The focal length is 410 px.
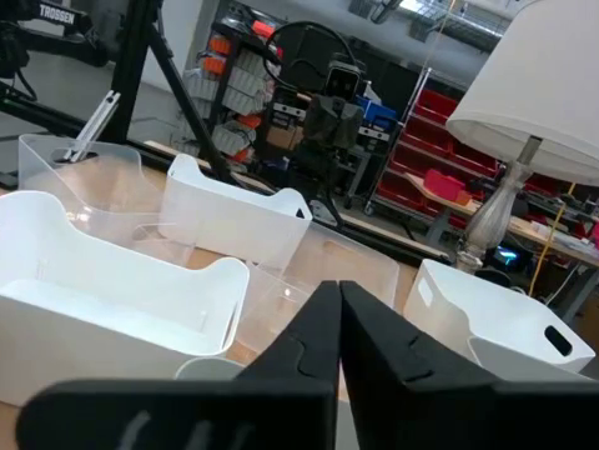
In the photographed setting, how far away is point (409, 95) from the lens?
13.807 ft

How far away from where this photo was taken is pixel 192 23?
3703 mm

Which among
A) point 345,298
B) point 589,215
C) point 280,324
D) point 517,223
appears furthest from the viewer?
point 589,215

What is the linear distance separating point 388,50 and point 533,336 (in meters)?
4.313

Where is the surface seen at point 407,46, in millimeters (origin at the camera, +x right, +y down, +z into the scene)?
(1138, -1877, 4287)

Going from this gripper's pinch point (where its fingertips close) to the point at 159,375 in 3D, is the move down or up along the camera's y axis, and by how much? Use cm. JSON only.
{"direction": "down", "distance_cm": 6.7}

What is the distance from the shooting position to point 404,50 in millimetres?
4296

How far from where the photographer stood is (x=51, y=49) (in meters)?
0.727

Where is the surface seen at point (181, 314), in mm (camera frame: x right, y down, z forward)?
(-105, 79, 359)

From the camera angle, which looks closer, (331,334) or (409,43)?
(331,334)

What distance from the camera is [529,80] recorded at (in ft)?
1.728

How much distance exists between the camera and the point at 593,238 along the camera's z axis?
2721mm

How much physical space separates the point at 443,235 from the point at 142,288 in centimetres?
290.8

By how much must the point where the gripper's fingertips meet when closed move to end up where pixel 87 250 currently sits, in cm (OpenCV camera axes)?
(-18.8, 0.2, 22.9)

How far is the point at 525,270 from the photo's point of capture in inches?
138.28

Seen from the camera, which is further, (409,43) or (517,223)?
(409,43)

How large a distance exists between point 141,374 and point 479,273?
0.610 meters

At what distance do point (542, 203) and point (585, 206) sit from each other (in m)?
0.352

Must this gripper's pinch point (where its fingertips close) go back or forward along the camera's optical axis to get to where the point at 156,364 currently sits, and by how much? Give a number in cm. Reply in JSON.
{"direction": "forward", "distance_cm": 11.7}

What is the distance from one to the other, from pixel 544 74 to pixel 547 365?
36.1 cm

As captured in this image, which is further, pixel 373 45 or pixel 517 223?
pixel 373 45

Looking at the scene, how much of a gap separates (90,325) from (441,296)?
1.195 feet

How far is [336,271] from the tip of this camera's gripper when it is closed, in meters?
0.509

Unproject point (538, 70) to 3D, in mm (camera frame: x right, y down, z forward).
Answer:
(309, -199, 525)

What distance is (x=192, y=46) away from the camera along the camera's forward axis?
3.723 m

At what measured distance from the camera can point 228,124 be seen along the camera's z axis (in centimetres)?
282.3

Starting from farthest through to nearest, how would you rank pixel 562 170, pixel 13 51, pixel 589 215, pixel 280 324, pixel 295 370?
pixel 589 215 > pixel 13 51 > pixel 562 170 > pixel 280 324 > pixel 295 370
